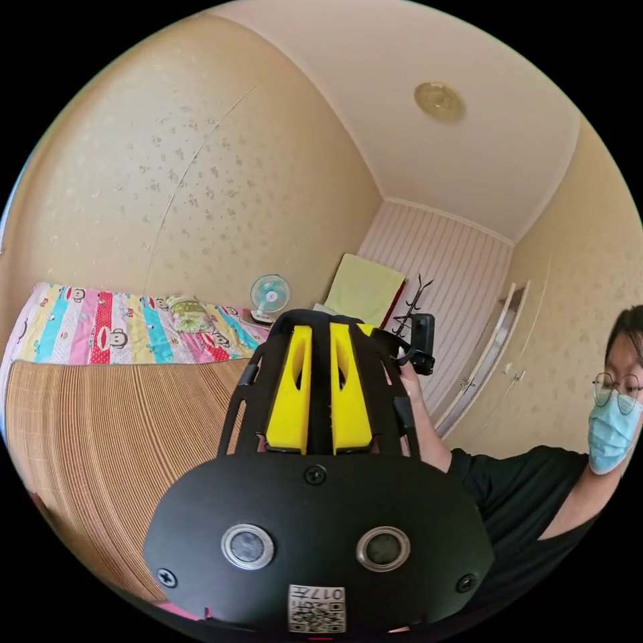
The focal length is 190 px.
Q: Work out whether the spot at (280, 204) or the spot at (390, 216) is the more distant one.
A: The spot at (390, 216).
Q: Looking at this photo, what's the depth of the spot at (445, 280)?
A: About 243 centimetres.
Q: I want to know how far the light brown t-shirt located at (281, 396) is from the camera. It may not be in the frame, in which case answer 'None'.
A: None
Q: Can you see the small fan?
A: Yes.
